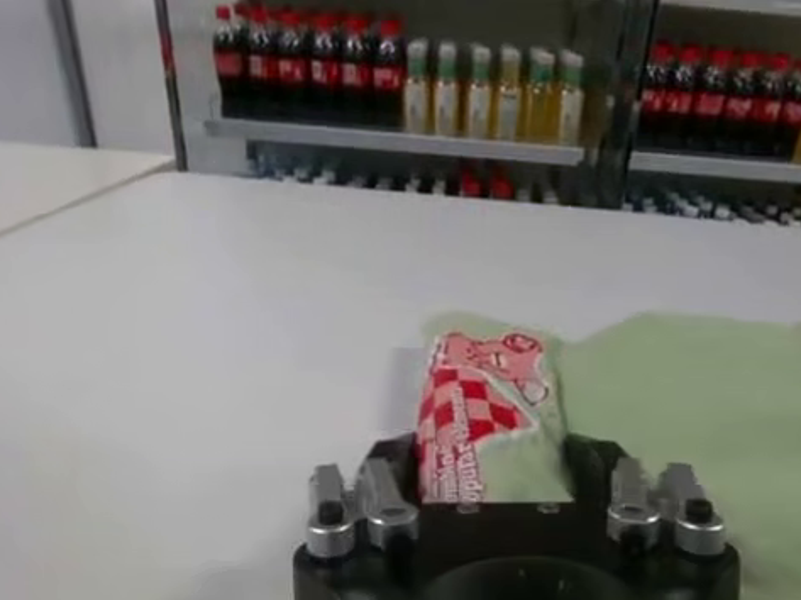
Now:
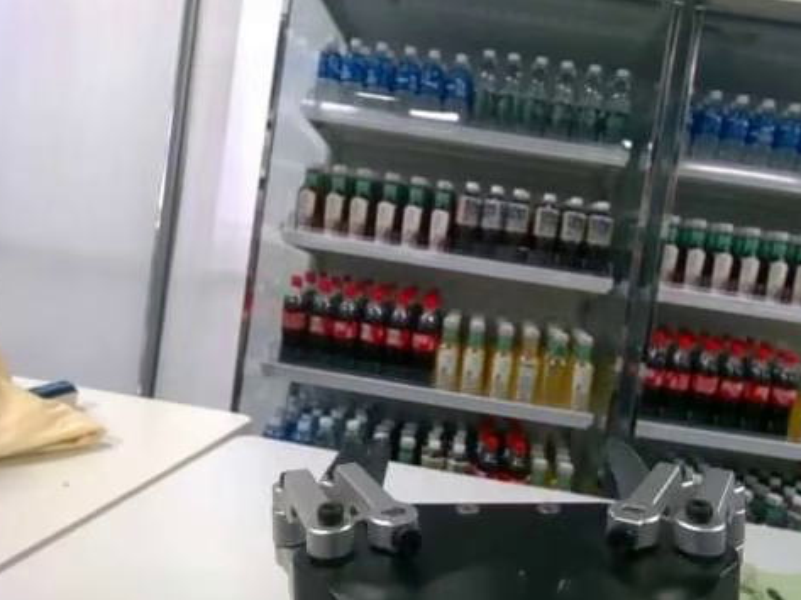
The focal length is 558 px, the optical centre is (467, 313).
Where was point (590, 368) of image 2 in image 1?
[580, 95]
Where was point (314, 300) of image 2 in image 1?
[248, 36]
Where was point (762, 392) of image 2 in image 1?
[773, 109]
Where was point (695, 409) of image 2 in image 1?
[696, 134]
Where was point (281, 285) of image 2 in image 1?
[208, 24]
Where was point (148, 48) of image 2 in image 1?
out of view
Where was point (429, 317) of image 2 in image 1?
[389, 47]
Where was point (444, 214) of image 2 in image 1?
out of view
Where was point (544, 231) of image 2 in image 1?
out of view
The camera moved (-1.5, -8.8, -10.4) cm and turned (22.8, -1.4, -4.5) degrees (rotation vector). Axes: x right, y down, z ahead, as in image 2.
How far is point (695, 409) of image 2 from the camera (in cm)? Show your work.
In image 1: (696, 134)
Lens distortion: small
Corrected for the turn = (696, 134) rotated by (-22.8, 1.4, 4.5) degrees = (707, 379)
Shift in y = 379 - 409 = -30 px
Pixels from centre = 379 - 313 = 66 px
Depth = (focal length * move down - pixels from centre * move ahead) / shift = (558 * (-8.8) - 66 * (-10.4)) / (-30) = (-4910.4 - (-686.4)) / (-30) = -4224 / (-30) = 140.8 cm
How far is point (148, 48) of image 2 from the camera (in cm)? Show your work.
In image 1: out of view, so can't triangulate
Estimated depth: about 192.7 cm
